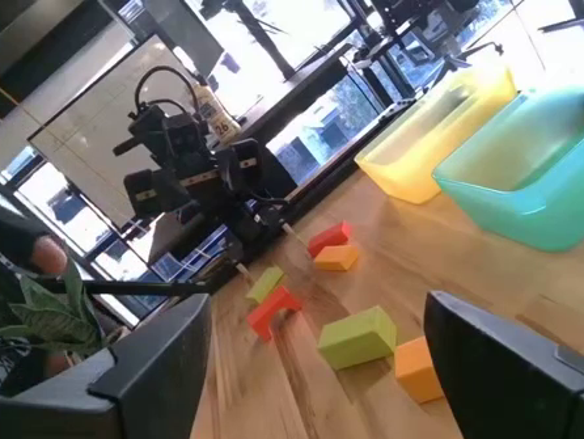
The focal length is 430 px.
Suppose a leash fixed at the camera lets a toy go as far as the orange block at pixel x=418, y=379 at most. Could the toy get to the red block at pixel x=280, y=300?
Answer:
no
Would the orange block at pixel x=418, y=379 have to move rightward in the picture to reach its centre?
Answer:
no
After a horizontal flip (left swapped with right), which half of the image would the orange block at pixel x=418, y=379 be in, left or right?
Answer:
left
